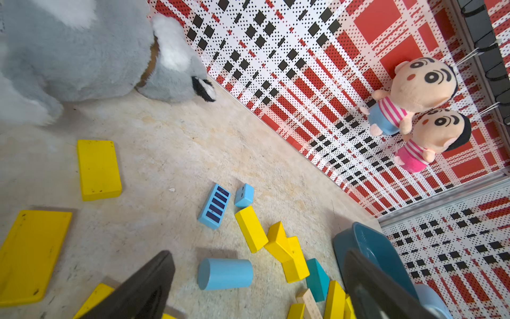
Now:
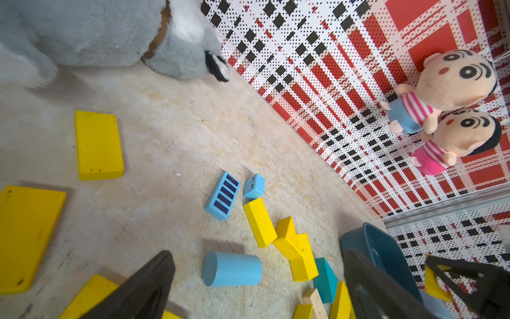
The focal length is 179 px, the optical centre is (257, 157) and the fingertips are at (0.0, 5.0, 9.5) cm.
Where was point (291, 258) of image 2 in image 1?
[283, 260]
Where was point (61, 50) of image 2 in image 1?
[64, 90]
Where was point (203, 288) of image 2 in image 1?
[199, 293]
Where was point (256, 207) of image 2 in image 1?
[246, 214]
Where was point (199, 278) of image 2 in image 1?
[194, 283]
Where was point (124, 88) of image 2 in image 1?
[120, 115]
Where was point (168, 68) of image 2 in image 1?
[159, 94]
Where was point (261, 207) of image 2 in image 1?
[252, 214]
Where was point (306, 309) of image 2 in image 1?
[298, 308]
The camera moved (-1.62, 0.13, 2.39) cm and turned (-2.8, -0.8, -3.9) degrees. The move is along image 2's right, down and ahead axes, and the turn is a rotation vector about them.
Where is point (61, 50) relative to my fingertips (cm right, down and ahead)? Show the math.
Match in image 1: (64, 90)
Lens distortion: small, but non-square pixels can throw off triangulation
Estimated depth ≈ 15.0 cm
Right of the camera ≈ -16.5 cm
Down from the camera ≈ -8.4 cm
Offset = (right, down, depth) - fingertips = (-16.5, -8.4, 15.0) - (0.0, 5.0, 9.5) = (-16.5, -13.4, 5.5) cm
Between the fingers? no
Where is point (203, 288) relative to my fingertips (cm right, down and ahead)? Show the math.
Match in image 1: (199, 293)
Lens distortion: small, but non-square pixels can throw off triangulation
Estimated depth ≈ 18.3 cm
Right of the camera ≈ -5.6 cm
Down from the camera ≈ 12.5 cm
Offset = (right, down, depth) - fingertips = (-5.6, 12.5, 18.3) - (0.0, 5.0, 9.5) = (-5.6, 7.5, 8.8) cm
Between the fingers? no
